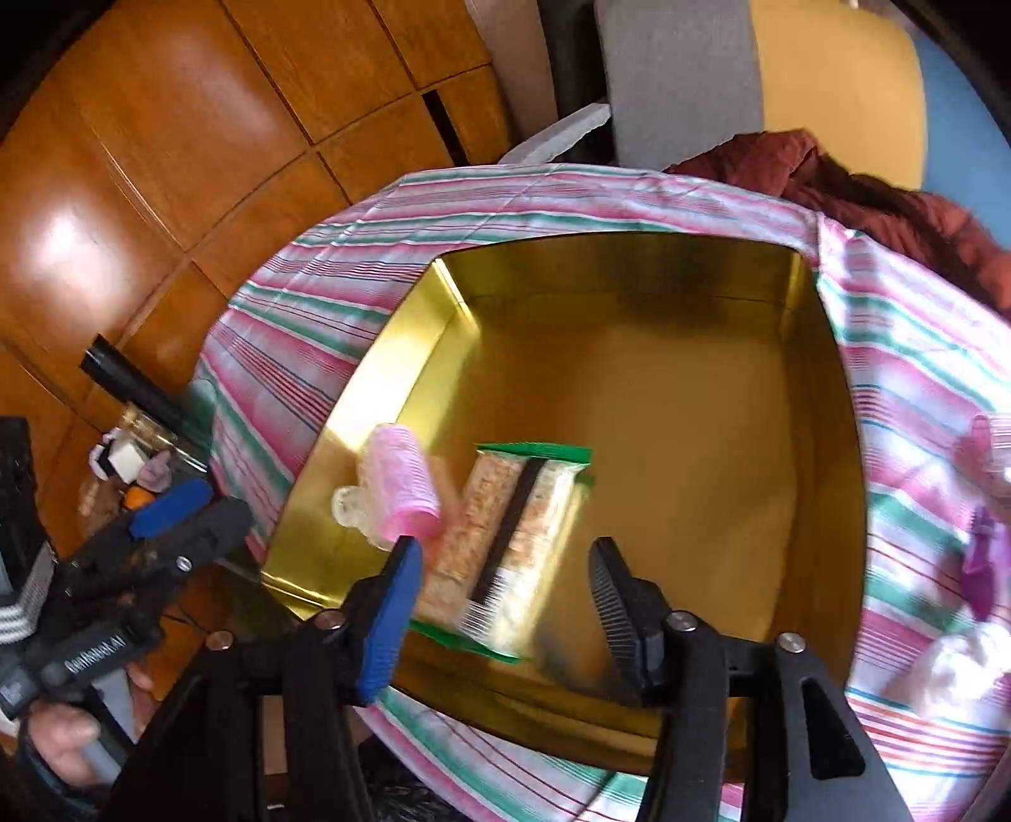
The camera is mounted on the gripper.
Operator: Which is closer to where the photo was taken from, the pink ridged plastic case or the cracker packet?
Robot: the cracker packet
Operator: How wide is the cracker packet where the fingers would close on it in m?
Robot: around 0.046 m
